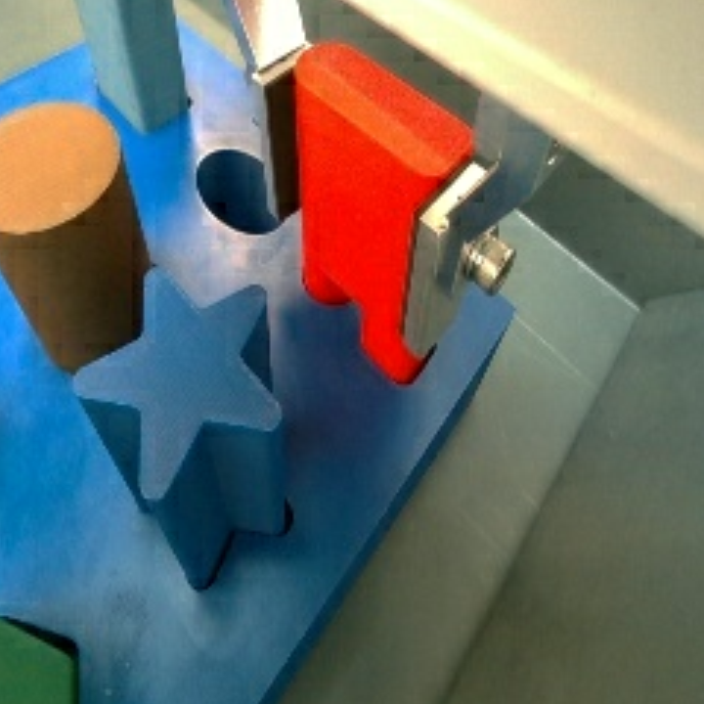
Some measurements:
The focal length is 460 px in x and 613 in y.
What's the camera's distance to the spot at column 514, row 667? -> 0.153 meters
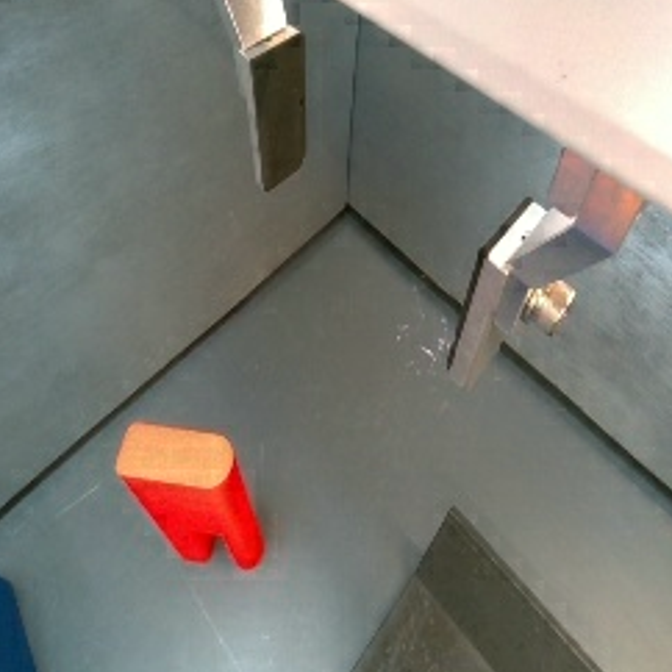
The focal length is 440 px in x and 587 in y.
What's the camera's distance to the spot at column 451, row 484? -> 0.293 meters
